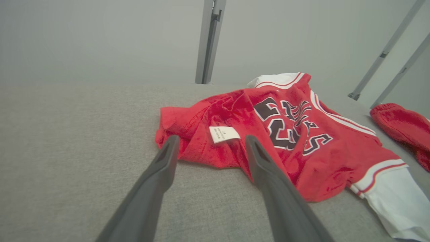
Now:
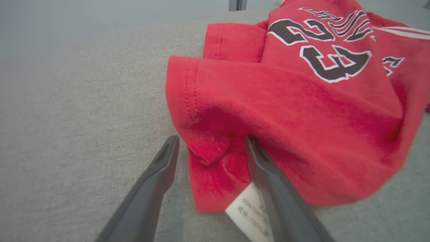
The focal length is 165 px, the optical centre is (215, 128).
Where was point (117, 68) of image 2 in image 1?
[40, 149]
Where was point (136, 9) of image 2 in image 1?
[103, 58]
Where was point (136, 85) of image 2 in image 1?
[51, 180]
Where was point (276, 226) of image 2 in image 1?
on the gripper
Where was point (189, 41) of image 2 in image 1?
[133, 122]
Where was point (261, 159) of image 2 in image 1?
on the gripper
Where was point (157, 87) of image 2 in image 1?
[73, 187]
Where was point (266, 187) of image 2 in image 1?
on the gripper
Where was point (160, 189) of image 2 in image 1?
on the gripper
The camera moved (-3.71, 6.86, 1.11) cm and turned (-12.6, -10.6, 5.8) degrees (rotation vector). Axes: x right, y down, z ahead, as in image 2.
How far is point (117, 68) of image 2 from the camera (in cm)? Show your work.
Match in image 1: (40, 149)
Lens distortion: too large to triangulate
Estimated depth ≈ 18.6 cm
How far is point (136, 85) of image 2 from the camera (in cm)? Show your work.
Match in image 1: (51, 180)
Lens distortion: too large to triangulate
Estimated depth ≈ 16.3 cm
